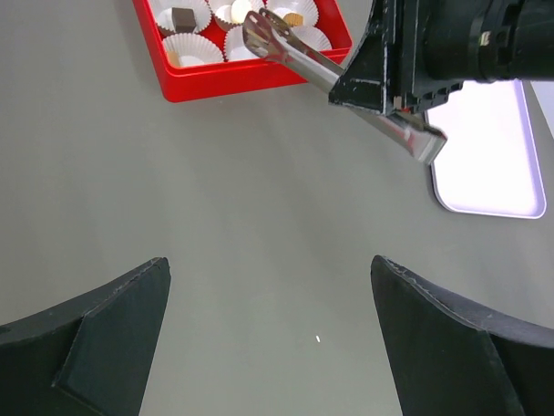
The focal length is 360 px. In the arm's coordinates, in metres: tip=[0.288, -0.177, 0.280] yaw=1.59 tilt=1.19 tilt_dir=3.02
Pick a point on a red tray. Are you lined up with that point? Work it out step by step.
Red tray: pixel (239, 77)
Where the gripper would land if it went straight down: (195, 304)
Gap right in the picture ≈ 0.030 m
Gap up in the picture ≈ 0.264 m
Picture right, in the arm's axes = (cos(yaw), sin(yaw)) = (cos(1.59), sin(1.59)) = (-0.019, 1.000)
Picture up, in the arm's axes = (-sin(yaw), cos(yaw)) = (-1.000, -0.019)
Move = gap right · picture right + gap up · picture up = 0.030 · (-0.019, 1.000) + 0.264 · (-1.000, -0.019) = (-0.265, 0.025) m
Target = tip + move = (0.288, -0.177) + (-0.265, 0.025) = (0.023, -0.152) m
Distance to move = √((-0.265)² + 0.025²) = 0.266 m
Lined up (within 0.02 m)? 0.266 ≥ 0.02, so no
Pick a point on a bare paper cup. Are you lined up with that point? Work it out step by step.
Bare paper cup: pixel (194, 49)
Where the gripper would land if it went straight down: (195, 304)
Gap right in the picture ≈ -0.024 m
Gap up in the picture ≈ 0.306 m
Picture right, in the arm's axes = (cos(yaw), sin(yaw)) = (cos(1.59), sin(1.59)) = (-0.019, 1.000)
Picture up, in the arm's axes = (-sin(yaw), cos(yaw)) = (-1.000, -0.019)
Move = gap right · picture right + gap up · picture up = -0.024 · (-0.019, 1.000) + 0.306 · (-1.000, -0.019) = (-0.306, -0.030) m
Target = tip + move = (0.288, -0.177) + (-0.306, -0.030) = (-0.018, -0.207) m
Distance to move = √((-0.306)² + (-0.030)²) = 0.307 m
Lined up (within 0.02 m)? 0.307 ≥ 0.02, so no
